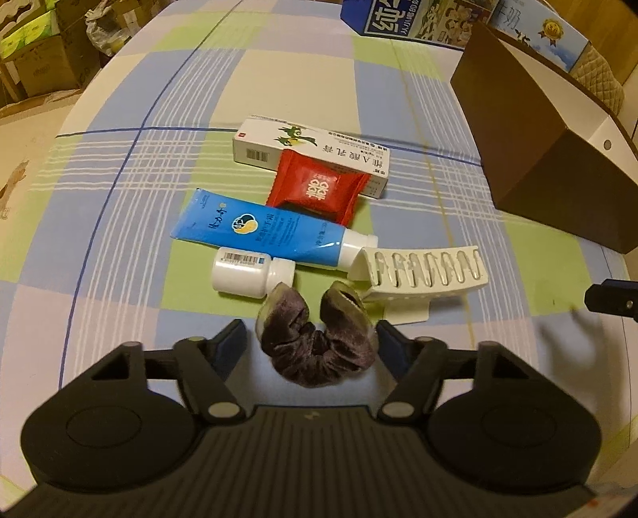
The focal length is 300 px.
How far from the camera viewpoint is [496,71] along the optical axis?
0.240 metres

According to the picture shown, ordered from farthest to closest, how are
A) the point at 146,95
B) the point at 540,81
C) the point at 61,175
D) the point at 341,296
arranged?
the point at 540,81, the point at 146,95, the point at 61,175, the point at 341,296

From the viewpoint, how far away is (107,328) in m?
0.158

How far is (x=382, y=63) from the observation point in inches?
13.76

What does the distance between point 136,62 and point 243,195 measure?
11.60 inches

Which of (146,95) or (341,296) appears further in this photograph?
(146,95)

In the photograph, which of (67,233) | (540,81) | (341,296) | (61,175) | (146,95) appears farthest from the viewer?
(540,81)

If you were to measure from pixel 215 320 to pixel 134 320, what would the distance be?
0.056 m

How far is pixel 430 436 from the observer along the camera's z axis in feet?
0.162

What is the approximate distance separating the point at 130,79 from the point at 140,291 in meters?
0.284

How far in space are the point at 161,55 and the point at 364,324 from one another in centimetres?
41.9

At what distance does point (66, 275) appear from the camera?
16.8 cm

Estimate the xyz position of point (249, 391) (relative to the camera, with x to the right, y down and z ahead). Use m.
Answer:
(-0.037, 0.081, 0.159)

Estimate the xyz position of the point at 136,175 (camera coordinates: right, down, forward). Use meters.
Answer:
(-0.150, -0.066, 0.216)

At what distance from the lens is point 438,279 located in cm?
16.1

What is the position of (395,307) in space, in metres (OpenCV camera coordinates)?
(0.055, 0.036, 0.187)

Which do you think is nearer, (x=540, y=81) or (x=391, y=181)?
(x=391, y=181)

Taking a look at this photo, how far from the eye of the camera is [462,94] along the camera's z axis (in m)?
0.327

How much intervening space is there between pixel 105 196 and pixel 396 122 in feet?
0.955

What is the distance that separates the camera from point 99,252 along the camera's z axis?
182 mm

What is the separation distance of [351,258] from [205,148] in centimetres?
16.1

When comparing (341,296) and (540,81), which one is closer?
(341,296)

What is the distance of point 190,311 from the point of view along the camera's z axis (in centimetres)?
17.5
